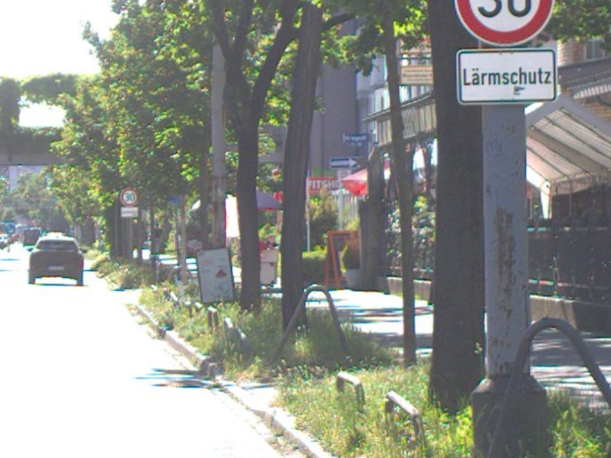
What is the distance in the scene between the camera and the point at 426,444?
1836cm

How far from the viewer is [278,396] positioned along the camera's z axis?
2992 centimetres

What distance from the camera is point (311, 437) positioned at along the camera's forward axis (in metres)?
23.7

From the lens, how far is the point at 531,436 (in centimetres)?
1819

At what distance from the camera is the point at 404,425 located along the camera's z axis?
21726mm

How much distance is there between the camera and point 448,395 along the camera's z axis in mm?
22984

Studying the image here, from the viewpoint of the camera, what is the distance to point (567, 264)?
44.3m

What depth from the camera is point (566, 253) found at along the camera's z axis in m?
44.4
